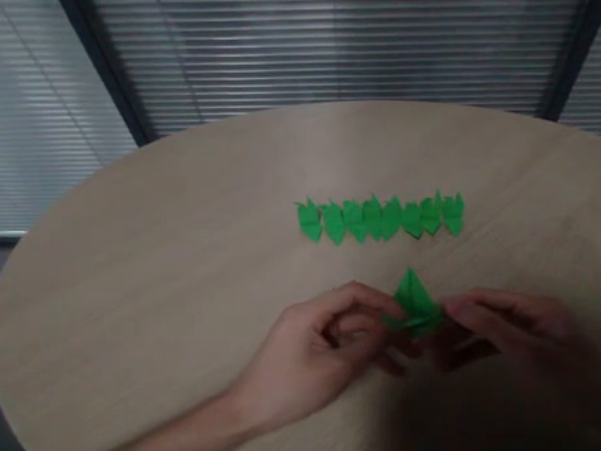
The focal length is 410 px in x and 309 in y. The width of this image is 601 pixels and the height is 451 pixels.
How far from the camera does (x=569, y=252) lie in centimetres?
41.4

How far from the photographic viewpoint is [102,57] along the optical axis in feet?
3.386

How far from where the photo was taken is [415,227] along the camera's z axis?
0.457 meters

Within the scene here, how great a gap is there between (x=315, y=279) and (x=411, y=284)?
15.9cm

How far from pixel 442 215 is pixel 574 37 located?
2.713 feet

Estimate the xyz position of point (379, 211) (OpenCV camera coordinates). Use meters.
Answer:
(0.094, -0.022, 0.473)

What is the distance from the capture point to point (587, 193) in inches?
19.52

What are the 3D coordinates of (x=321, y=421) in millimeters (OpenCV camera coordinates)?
(16, 182, 292)

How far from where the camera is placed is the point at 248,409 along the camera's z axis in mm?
243

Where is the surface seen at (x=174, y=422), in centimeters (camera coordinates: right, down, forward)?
(-7.3, 15.6, 26.1)

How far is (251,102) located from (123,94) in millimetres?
320

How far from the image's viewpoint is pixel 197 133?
762 millimetres

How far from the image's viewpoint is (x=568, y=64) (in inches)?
35.65

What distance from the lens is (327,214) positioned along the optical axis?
0.476 meters

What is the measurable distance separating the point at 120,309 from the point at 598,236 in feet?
1.668

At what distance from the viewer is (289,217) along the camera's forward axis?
0.501 m
